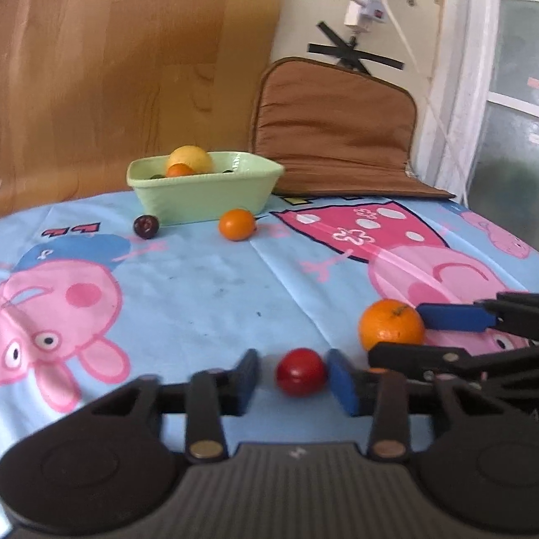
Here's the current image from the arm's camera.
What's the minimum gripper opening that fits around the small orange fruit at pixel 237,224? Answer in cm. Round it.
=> 4 cm.
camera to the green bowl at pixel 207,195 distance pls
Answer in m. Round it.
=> 0.29 m.
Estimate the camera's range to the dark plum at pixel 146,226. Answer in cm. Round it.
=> 26 cm.
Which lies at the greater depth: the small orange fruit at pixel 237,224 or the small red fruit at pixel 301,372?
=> The small orange fruit.
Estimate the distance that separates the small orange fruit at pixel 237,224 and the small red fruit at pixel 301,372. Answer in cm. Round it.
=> 17 cm.
